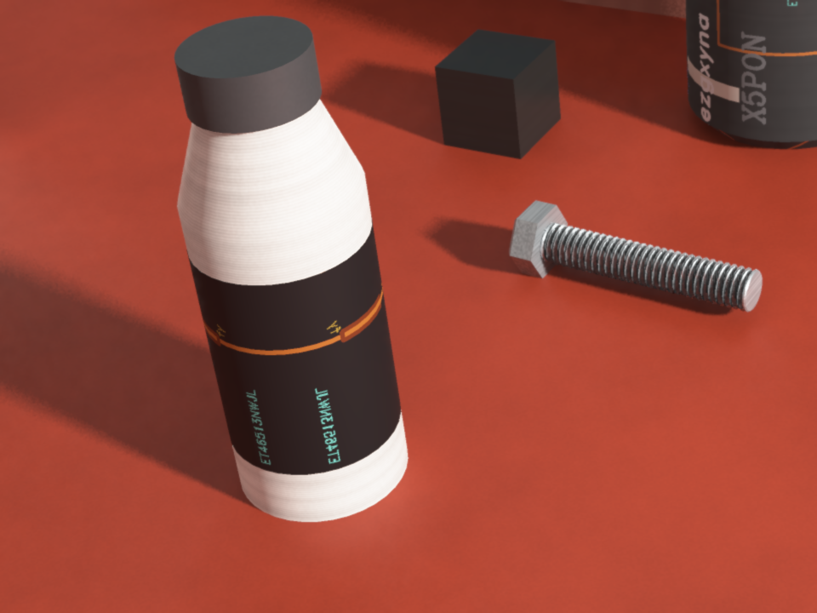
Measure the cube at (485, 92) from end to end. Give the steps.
True size ≈ 4.3 cm
Endpoints: (436, 85), (559, 103)
Size in pixels = √((559 − 436)² + (103 − 85)²) = 124 px
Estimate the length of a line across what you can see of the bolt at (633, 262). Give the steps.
True size ≈ 7.2 cm
Endpoints: (512, 232), (759, 294)
Size in pixels = √((759 − 512)² + (294 − 232)²) = 255 px
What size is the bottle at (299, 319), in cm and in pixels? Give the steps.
True size ≈ 12.2 cm
Endpoints: (233, 20), (343, 516)
Size in pixels = √((343 − 233)² + (516 − 20)²) = 508 px
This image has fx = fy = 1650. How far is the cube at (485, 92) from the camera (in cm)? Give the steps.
Distance from the camera = focal length × true size ÷ size in pixels = 1650 × 4.3 ÷ 124 = 57.2 cm
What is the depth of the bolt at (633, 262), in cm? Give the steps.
Distance from the camera = focal length × true size ÷ size in pixels = 1650 × 7.2 ÷ 255 = 46.6 cm
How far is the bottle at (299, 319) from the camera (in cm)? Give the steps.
Distance from the camera = focal length × true size ÷ size in pixels = 1650 × 12.2 ÷ 508 = 39.6 cm
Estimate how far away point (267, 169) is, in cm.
35.2
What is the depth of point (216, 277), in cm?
36.6
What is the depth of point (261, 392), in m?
0.380
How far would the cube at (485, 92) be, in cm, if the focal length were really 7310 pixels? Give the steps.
Distance from the camera = focal length × true size ÷ size in pixels = 7310 × 4.3 ÷ 124 = 253.5 cm
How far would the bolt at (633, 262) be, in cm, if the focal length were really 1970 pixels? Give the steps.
Distance from the camera = focal length × true size ÷ size in pixels = 1970 × 7.2 ÷ 255 = 55.6 cm
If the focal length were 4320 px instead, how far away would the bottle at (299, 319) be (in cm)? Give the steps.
Distance from the camera = focal length × true size ÷ size in pixels = 4320 × 12.2 ÷ 508 = 103.7 cm
